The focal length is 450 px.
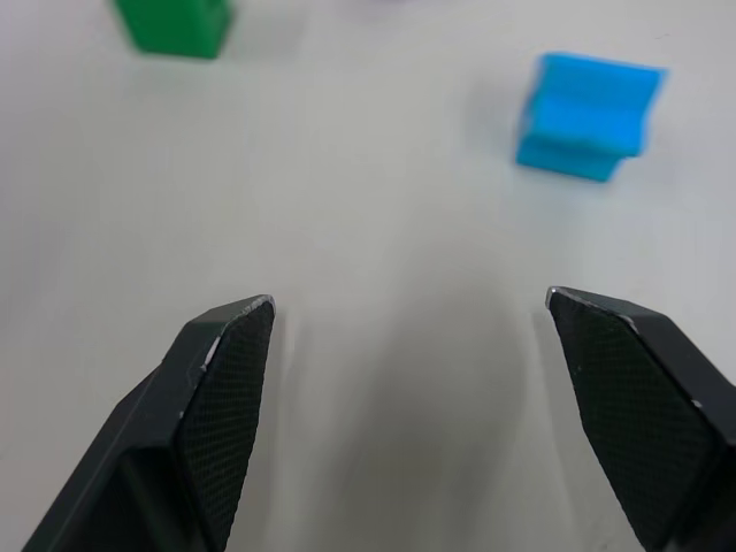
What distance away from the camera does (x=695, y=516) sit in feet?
0.195

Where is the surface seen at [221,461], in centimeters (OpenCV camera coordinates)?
(-2.2, 2.9, 6.8)

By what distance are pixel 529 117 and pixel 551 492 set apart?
0.303 feet

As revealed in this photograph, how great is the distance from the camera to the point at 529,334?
0.109 m

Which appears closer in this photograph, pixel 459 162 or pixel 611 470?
pixel 611 470

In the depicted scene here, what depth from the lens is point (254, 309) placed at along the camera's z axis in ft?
0.287

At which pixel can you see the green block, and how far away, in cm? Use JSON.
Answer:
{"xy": [173, 24], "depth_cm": 14.4}

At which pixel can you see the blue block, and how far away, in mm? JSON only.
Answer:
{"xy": [589, 115], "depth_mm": 115}

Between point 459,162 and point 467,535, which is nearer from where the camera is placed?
point 467,535

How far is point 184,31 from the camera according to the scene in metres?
0.146

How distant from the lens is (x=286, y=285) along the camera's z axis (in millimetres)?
114

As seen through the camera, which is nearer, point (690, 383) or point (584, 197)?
point (690, 383)

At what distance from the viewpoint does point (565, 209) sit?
12.6cm

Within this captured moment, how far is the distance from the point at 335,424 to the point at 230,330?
0.129 ft

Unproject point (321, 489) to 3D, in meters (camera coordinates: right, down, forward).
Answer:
(-0.010, 0.046, 0.095)

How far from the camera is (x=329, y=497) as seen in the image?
94mm

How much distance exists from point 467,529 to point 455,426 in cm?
2.0

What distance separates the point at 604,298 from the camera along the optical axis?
0.286ft
